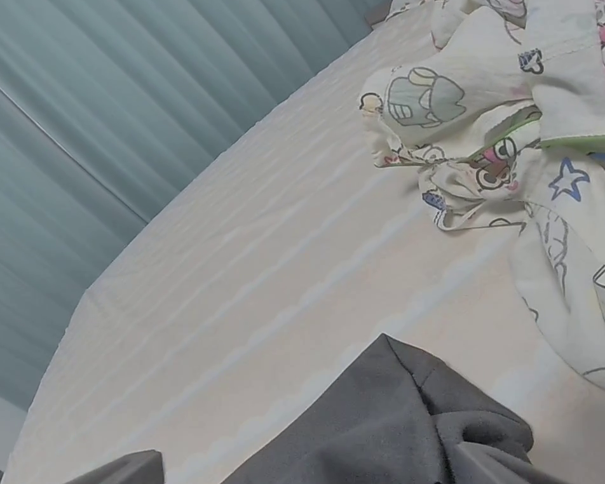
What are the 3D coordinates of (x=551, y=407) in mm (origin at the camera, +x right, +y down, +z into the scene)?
(105, 65, 106)

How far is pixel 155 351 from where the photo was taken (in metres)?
0.367

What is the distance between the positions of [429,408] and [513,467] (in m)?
0.062

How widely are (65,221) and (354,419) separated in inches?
64.40

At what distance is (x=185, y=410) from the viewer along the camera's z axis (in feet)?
0.824

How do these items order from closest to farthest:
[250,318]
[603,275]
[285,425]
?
[603,275]
[285,425]
[250,318]

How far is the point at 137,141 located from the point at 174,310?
1.142 metres

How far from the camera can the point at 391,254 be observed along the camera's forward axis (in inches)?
9.25

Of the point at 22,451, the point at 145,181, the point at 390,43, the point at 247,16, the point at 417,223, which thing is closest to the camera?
the point at 417,223

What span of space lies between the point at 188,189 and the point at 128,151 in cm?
49.7

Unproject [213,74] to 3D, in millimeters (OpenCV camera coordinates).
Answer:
(-357, -691, 1270)

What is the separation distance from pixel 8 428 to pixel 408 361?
2.610m

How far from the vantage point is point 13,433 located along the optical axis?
1469 millimetres

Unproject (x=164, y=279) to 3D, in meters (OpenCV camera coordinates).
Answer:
(-0.236, 0.061, 0.535)

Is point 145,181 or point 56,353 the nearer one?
point 56,353

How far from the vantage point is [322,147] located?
1.596 ft

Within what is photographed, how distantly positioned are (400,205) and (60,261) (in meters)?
1.683

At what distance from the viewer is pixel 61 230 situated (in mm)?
1328

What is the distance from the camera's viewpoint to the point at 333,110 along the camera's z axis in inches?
23.33

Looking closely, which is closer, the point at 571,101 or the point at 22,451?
the point at 571,101

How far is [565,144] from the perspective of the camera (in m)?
0.121

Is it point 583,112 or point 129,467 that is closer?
point 129,467

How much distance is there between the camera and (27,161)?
3.827 ft
